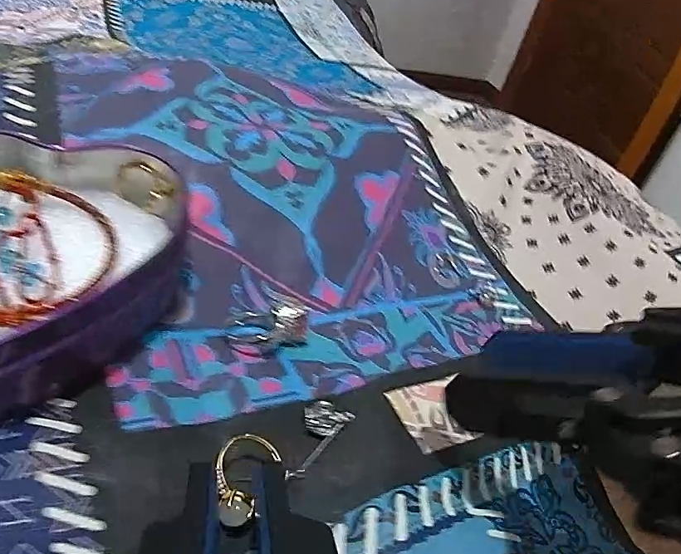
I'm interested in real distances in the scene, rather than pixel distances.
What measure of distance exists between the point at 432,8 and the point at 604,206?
181.3cm

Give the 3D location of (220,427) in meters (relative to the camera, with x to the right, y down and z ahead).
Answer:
(-0.034, 0.044, 0.141)

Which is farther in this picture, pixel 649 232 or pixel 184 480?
pixel 649 232

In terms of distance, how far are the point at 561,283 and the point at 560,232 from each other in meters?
0.038

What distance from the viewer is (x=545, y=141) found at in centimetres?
33.1

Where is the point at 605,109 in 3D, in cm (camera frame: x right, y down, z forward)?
(103.7, -66.5, 170.8)

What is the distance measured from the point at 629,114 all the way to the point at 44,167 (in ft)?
6.483

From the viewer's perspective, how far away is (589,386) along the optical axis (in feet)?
0.380

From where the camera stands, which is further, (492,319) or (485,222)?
(485,222)

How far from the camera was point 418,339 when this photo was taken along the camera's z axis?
0.201m

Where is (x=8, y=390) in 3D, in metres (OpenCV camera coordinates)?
(-0.086, 0.028, 0.110)

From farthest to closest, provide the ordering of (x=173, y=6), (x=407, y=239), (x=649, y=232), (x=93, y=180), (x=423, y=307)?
1. (x=173, y=6)
2. (x=649, y=232)
3. (x=407, y=239)
4. (x=423, y=307)
5. (x=93, y=180)

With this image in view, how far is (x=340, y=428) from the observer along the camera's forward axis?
0.156 meters

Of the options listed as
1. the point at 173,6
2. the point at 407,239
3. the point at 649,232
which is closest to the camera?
the point at 407,239

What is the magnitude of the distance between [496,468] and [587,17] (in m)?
2.100

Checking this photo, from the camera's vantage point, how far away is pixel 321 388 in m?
0.167

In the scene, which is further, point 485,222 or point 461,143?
point 461,143

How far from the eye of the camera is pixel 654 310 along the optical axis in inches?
6.39

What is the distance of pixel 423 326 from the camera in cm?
21.1

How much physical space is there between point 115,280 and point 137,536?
0.067 meters

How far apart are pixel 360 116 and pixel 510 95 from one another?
6.911ft

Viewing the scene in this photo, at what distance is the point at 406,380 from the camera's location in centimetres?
18.1

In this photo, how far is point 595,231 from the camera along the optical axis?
26.1cm
